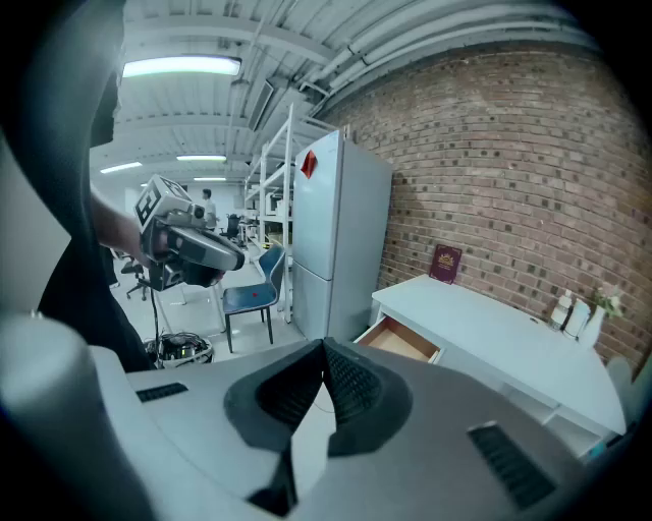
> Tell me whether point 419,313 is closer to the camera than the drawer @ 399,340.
Yes.
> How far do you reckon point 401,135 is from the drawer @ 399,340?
1384 mm.
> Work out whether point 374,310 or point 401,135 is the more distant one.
Point 374,310.
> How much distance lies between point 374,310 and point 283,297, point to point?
858 mm.
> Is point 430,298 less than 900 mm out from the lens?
Yes.
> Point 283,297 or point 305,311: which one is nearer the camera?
Point 305,311.
